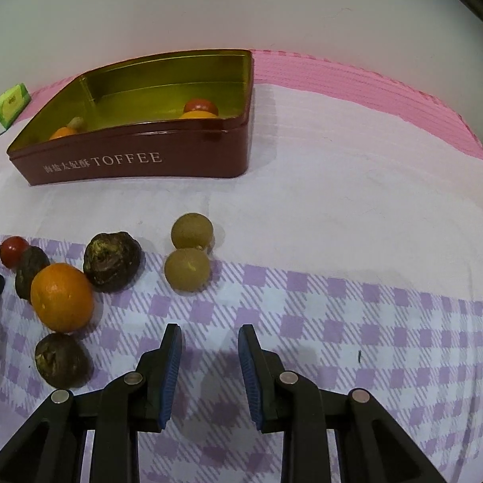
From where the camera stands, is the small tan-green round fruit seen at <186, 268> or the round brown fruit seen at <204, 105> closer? The small tan-green round fruit.
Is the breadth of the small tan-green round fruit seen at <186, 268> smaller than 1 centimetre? Nope.
